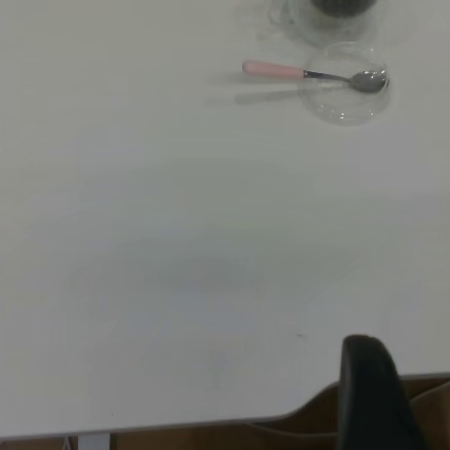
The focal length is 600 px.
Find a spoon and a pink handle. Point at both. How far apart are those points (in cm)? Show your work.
Spoon: pixel (365, 82), depth ≈ 58.2 cm
Pink handle: pixel (261, 68), depth ≈ 57.0 cm
Difference across the image ≈ 10.2 cm
Depth difference = 58.2 − 57.0 = 1.2 cm
Distance = √(difference across the image² + depth difference²) = √(10.2² + 1.2²) = 10.3 cm
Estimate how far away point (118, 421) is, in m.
0.45
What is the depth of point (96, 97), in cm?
56.5
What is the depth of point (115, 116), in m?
0.56
